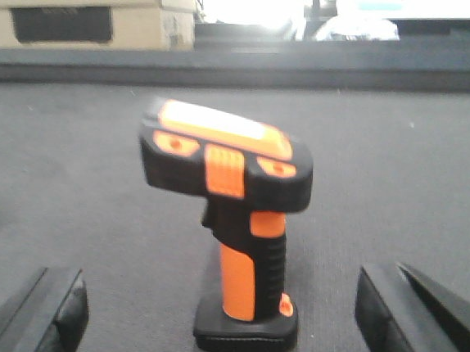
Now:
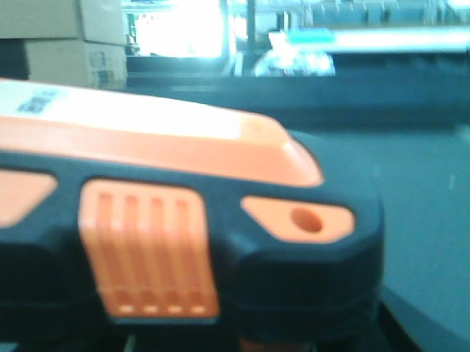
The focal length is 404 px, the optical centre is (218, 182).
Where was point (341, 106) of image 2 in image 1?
[389, 67]
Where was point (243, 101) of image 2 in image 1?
[297, 62]
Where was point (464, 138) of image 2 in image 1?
out of view
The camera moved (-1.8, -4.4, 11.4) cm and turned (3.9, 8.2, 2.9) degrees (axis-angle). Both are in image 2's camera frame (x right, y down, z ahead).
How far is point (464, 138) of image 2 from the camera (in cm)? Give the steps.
Same point in image 1: out of view, so can't triangulate
Depth ≈ 69.7 cm
